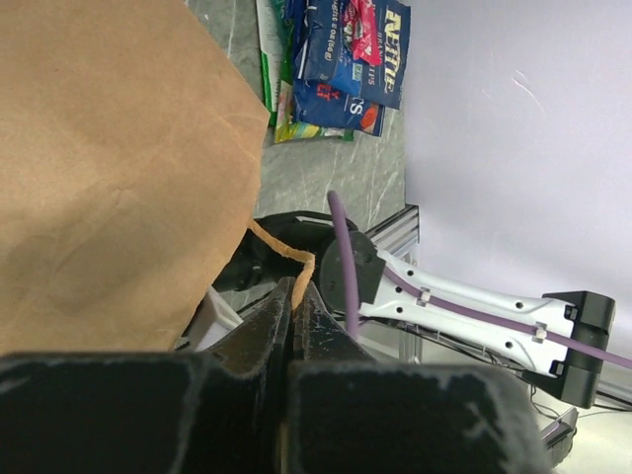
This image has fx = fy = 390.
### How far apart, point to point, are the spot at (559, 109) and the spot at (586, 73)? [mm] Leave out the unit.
61

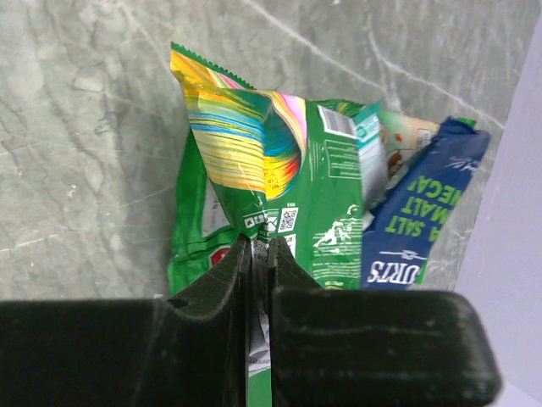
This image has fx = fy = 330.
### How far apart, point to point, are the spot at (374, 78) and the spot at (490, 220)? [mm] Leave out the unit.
375

